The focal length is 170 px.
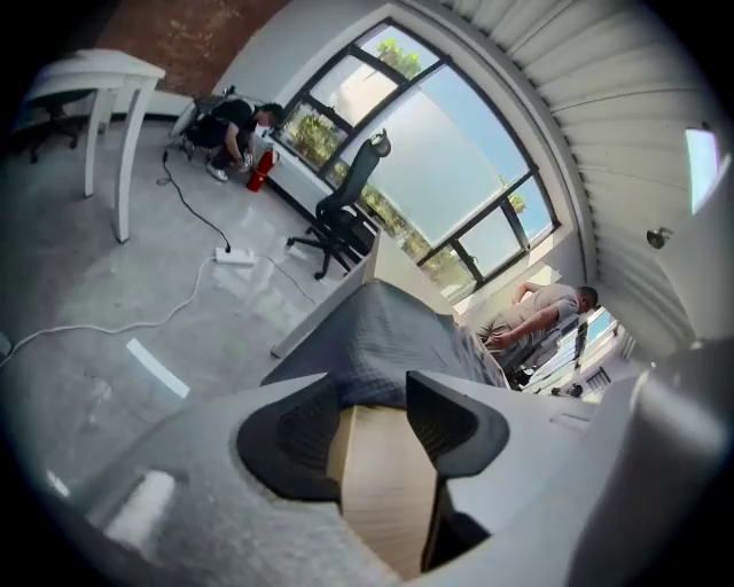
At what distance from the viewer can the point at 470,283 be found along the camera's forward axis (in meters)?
2.37

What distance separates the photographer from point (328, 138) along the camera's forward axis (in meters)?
1.62

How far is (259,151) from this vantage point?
1.30 meters

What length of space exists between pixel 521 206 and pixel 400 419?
9.063 ft

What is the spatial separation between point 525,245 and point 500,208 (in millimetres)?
692

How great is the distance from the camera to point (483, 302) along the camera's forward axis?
2.08m

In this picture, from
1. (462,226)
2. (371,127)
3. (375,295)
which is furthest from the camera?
(462,226)

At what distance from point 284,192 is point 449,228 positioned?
6.544 ft

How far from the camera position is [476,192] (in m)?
1.74

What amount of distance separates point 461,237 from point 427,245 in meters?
0.46

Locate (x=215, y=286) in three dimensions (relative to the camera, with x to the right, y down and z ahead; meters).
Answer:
(-0.801, -0.016, 0.724)

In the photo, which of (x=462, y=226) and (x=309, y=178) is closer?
(x=309, y=178)

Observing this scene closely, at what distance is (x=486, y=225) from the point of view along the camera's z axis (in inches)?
74.59

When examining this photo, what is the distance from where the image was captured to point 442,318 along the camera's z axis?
33.0 cm

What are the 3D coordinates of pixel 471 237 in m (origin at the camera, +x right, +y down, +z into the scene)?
(1.325, -0.667, 2.013)

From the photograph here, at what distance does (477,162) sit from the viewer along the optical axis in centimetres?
155.7

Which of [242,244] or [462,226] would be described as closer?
[242,244]
